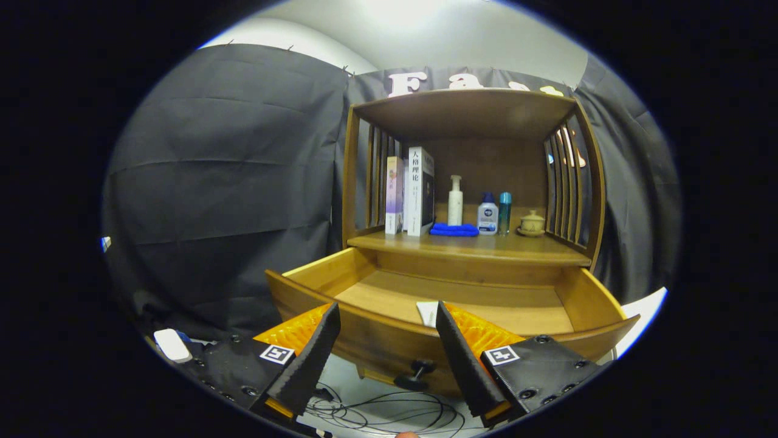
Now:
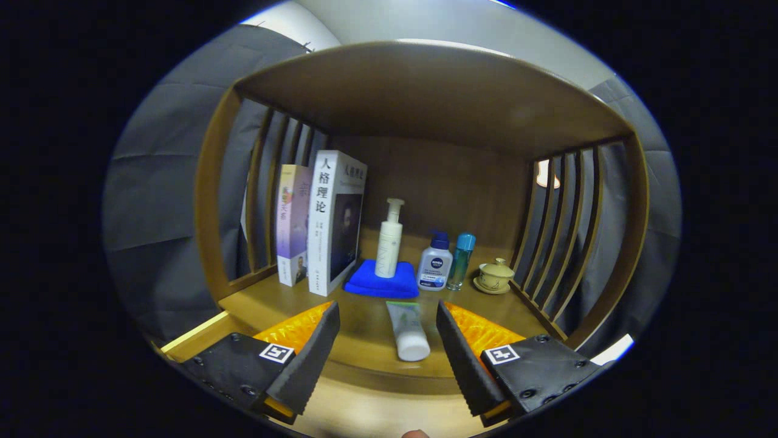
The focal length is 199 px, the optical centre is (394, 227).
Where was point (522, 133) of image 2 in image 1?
[523, 123]
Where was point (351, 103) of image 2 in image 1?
[418, 120]
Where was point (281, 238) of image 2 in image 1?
[390, 200]
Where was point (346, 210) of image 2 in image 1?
[427, 183]
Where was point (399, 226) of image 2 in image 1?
[460, 193]
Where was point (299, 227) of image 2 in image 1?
[399, 193]
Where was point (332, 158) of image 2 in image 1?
[418, 151]
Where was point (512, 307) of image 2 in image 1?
[546, 243]
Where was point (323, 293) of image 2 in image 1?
[417, 234]
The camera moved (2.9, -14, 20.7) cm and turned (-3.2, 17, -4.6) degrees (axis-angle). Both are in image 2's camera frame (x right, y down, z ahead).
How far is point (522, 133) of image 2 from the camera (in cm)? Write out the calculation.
Same point in image 1: (523, 123)
Lens distortion: too large to triangulate
Depth ≈ 27.2 cm
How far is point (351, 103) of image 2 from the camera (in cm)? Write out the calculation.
Same point in image 1: (418, 120)
Lens distortion: too large to triangulate
Depth ≈ 27.0 cm
